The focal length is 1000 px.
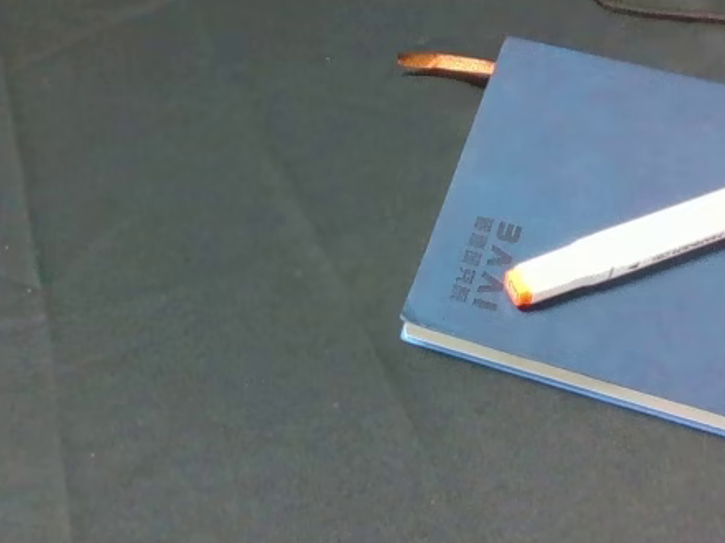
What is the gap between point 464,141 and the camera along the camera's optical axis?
445 millimetres

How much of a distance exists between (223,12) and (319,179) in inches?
4.56

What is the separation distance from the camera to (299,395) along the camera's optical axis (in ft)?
1.25

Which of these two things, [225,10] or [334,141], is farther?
[225,10]

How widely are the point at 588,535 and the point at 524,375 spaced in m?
0.06

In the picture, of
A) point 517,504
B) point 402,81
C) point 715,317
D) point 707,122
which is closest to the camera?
point 517,504

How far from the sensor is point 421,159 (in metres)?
0.44

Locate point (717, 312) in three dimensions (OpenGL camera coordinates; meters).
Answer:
(0.133, -0.016, -0.382)

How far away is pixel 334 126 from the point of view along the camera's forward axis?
45.1 centimetres

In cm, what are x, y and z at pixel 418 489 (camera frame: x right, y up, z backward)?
(2.0, -7.8, -35.9)

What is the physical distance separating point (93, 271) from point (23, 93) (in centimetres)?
11.0

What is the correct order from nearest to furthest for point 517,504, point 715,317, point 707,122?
point 517,504 → point 715,317 → point 707,122

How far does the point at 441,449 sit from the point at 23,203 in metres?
0.21

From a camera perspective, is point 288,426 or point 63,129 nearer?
point 288,426

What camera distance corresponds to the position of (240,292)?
40.4 cm

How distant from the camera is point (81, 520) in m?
0.35

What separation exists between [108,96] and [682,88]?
257mm

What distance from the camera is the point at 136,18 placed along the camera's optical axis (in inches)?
19.35

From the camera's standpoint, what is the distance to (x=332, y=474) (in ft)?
1.19

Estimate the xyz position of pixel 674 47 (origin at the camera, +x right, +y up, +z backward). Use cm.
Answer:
(14.5, 10.4, -47.4)

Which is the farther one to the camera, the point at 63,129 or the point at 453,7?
the point at 453,7

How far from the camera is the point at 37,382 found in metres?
0.38

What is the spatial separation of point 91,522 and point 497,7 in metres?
0.30
